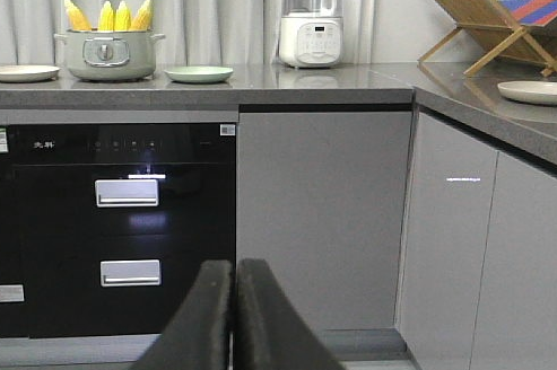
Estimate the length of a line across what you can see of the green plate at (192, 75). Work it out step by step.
True size ≈ 17.8 cm
Edge pixels: (166, 75), (231, 75)
Apparent size = 231 - 166 = 65 px
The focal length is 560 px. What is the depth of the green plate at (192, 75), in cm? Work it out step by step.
Distance from the camera = focal length × true size / apparent size = 560 × 17.8 / 65 = 153.4 cm
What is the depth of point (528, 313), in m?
0.96
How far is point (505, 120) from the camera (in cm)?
102.9
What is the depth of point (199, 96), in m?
1.42
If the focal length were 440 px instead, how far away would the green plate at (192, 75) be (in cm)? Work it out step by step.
Distance from the camera = focal length × true size / apparent size = 440 × 17.8 / 65 = 120.5 cm
